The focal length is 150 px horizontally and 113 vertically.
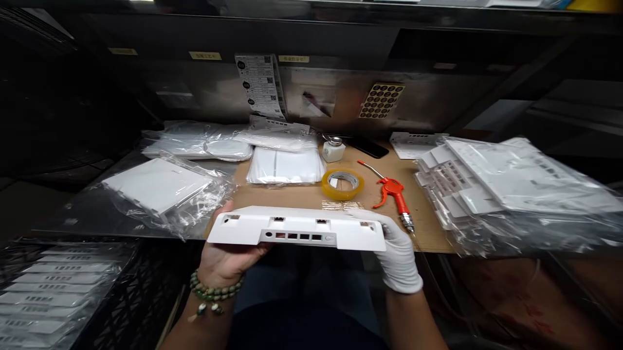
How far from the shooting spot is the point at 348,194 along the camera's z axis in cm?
41.2

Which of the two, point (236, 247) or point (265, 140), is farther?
point (265, 140)

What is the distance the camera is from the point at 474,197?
0.290 metres

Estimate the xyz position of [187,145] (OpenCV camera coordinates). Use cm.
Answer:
(-37.9, -12.8, 47.4)

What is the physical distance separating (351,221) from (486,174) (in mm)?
302

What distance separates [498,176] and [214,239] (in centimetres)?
50.2

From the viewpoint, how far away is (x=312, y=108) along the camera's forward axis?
49.9 cm

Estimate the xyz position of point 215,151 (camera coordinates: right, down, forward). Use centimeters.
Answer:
(-28.6, -9.9, 46.6)

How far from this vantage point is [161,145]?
46.8 centimetres

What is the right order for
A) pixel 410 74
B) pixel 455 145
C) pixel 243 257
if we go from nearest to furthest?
pixel 243 257 → pixel 455 145 → pixel 410 74

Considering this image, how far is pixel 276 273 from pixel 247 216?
41.7cm

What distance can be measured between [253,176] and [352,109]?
0.460m

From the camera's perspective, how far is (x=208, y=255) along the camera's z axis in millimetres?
194

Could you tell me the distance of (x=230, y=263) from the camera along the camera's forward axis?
0.640 feet

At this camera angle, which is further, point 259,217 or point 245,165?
point 245,165

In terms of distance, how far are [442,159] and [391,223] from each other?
29.6cm

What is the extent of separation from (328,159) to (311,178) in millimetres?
122

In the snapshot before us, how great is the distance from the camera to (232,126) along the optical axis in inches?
21.90

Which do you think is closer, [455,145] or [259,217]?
[259,217]

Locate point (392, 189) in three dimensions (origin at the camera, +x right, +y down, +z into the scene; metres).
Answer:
(0.234, 0.051, 0.429)

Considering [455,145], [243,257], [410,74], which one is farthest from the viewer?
[410,74]

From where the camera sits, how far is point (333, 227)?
213mm

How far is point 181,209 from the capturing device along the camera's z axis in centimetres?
35.5
